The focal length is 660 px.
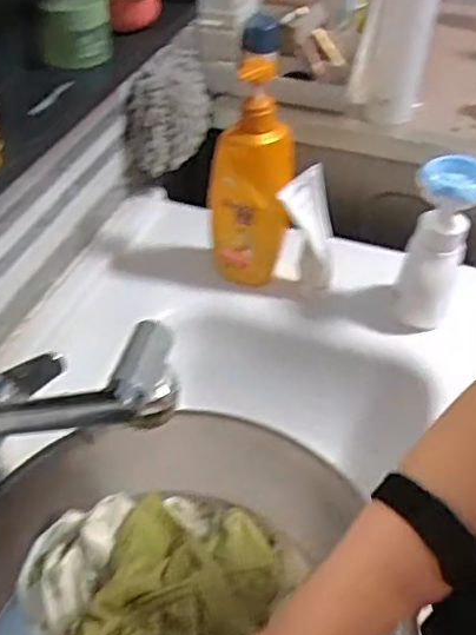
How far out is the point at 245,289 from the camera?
2.788ft

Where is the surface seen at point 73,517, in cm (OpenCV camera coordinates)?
(-15.9, 19.3, 61.3)

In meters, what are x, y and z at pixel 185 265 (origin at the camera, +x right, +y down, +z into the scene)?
(-0.072, -0.068, 0.873)

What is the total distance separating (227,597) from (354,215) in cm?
56.7

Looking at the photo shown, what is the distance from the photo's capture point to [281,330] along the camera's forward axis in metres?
0.813

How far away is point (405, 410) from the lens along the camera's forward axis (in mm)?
762

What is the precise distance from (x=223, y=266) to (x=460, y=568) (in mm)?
518

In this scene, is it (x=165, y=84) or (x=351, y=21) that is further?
(x=351, y=21)

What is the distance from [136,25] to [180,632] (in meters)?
0.560

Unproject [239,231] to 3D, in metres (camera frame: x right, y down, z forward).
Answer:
(-0.001, -0.102, 0.798)

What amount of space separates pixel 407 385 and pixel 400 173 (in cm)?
30.2

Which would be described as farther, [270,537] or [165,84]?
[165,84]

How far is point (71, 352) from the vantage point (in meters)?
0.720

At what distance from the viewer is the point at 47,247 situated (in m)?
0.753

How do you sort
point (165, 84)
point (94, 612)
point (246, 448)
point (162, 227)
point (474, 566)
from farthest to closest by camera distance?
point (162, 227) > point (165, 84) > point (246, 448) > point (94, 612) > point (474, 566)

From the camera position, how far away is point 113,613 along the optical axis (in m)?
0.486

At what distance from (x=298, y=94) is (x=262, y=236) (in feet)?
0.768

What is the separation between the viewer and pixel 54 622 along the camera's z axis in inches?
21.28

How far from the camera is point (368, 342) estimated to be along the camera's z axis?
795mm

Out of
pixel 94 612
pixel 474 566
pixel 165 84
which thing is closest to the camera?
pixel 474 566

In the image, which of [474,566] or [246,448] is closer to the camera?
[474,566]

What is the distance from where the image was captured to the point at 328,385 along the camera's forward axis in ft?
2.598

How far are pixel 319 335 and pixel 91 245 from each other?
313 millimetres
